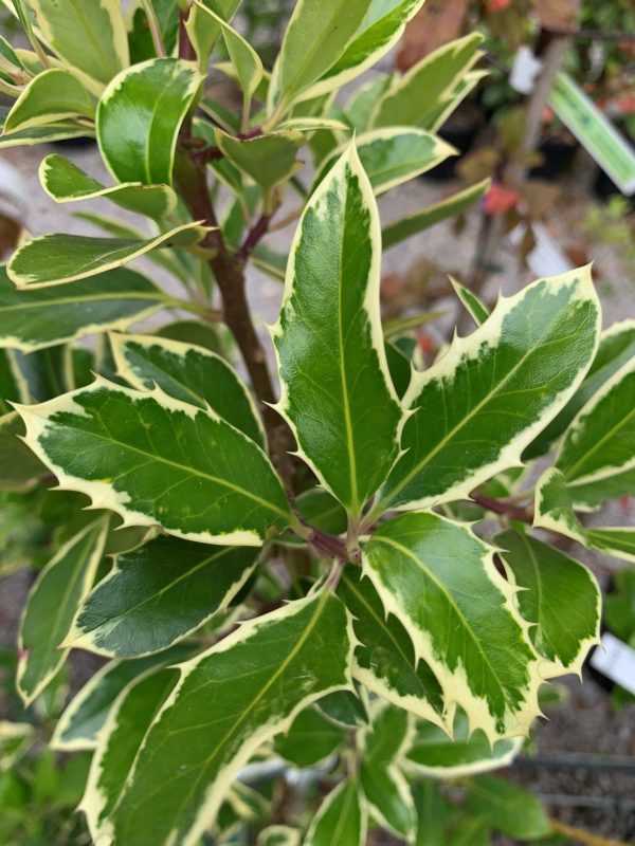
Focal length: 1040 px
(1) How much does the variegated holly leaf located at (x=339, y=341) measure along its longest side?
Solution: 0.077 metres
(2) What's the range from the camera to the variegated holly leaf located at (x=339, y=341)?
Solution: 0.226 metres
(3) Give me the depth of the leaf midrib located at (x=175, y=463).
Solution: 0.227 metres
